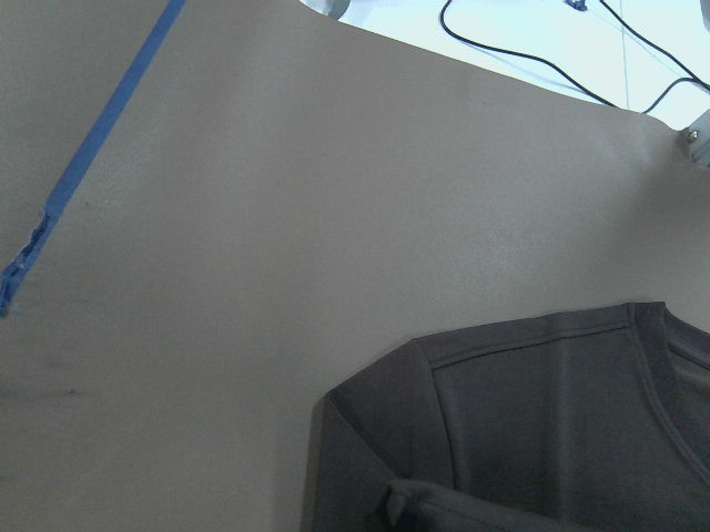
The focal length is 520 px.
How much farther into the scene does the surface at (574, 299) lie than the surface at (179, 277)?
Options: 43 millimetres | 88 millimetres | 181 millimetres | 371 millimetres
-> 43 millimetres
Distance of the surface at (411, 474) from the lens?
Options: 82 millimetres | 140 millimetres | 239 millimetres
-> 239 millimetres
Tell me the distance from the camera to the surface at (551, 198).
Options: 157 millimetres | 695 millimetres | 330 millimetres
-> 330 millimetres
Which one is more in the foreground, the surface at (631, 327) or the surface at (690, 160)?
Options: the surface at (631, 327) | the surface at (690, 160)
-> the surface at (631, 327)
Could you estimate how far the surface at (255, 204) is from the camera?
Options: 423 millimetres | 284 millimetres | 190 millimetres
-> 284 millimetres
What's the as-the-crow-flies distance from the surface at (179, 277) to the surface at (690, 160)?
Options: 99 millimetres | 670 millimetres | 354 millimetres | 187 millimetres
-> 354 millimetres
